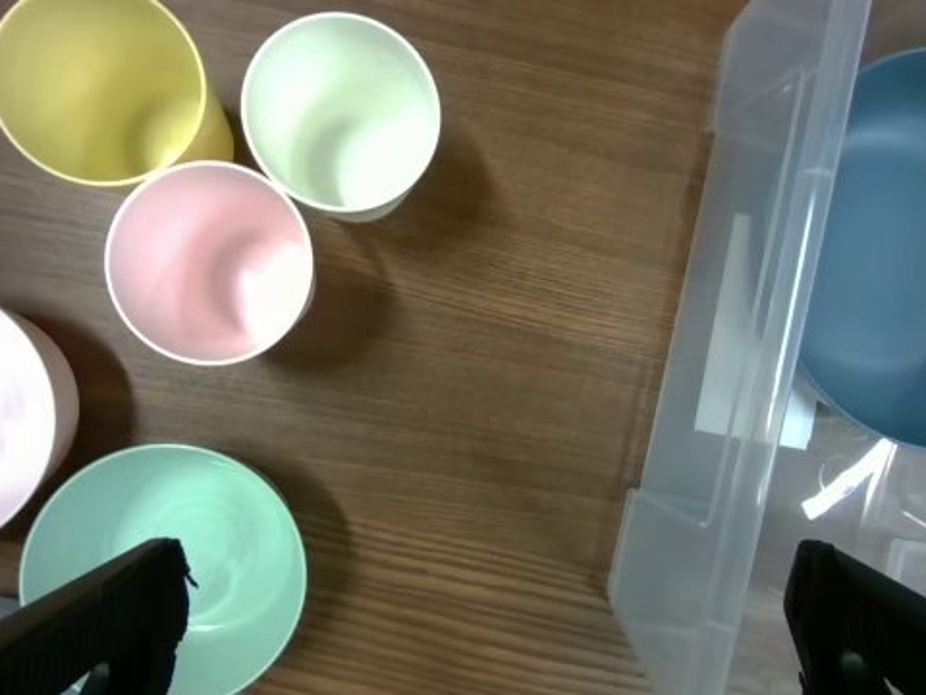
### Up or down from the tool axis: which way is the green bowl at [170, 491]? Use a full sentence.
In the gripper's own frame, pointing straight at the green bowl at [170, 491] requires the gripper to move down.

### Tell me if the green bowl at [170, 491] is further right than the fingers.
No.

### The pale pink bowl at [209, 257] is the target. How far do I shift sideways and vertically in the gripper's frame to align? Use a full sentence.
The sideways and vertical offset from the gripper's axis to the pale pink bowl at [209, 257] is 138 mm left and 23 mm down.

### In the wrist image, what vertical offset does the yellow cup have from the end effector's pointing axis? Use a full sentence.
The end-effector-frame vertical offset from the gripper line to the yellow cup comes out to 51 mm up.

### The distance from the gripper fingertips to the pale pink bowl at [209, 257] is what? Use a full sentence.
Measured at the fingertips, my distance to the pale pink bowl at [209, 257] is 266 mm.

